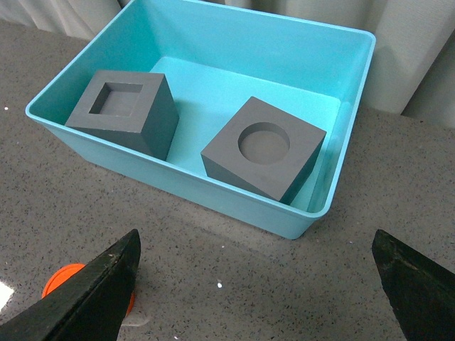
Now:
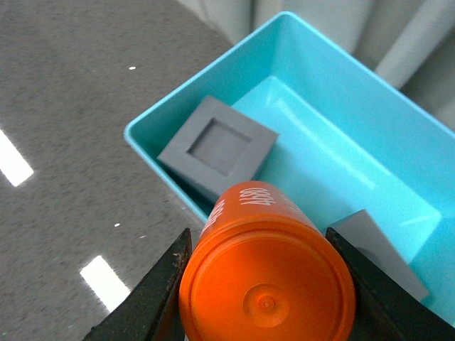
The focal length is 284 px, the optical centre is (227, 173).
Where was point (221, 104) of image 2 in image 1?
[110, 72]
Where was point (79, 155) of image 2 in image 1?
[9, 177]
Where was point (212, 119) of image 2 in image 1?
[106, 84]
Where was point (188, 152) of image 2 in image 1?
[90, 113]
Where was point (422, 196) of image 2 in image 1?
[318, 91]
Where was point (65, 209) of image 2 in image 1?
[5, 224]
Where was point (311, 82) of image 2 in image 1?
[191, 42]
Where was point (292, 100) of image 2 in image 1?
[186, 67]
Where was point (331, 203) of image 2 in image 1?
hidden
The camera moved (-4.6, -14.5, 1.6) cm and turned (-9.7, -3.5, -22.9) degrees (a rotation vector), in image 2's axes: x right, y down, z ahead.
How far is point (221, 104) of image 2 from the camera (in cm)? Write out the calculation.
In image 1: (110, 72)
Lens distortion: small
Corrected for the turn = (110, 72) rotated by (9.7, 3.5, 22.9) degrees = (181, -21)
Disparity in y = -21 - 104 = -125 px
Pixels from centre = -21 - 173 = -194 px
Depth = (focal length * move down - pixels from centre * move ahead) / disparity = (284 * (-14.5) - (-194) * 1.6) / (-125) = (-4118 - (-310.4)) / (-125) = -3807.6 / (-125) = 30.5 cm
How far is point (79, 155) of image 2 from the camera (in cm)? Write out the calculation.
In image 1: (9, 177)
Lens distortion: small
Corrected for the turn = (9, 177) rotated by (9.7, 3.5, 22.9) degrees = (52, 49)
Disparity in y = 49 - 155 = -106 px
Pixels from centre = 49 - 173 = -124 px
Depth = (focal length * move down - pixels from centre * move ahead) / disparity = (284 * (-14.5) - (-124) * 1.6) / (-106) = (-4118 - (-198.4)) / (-106) = -3919.6 / (-106) = 37.0 cm
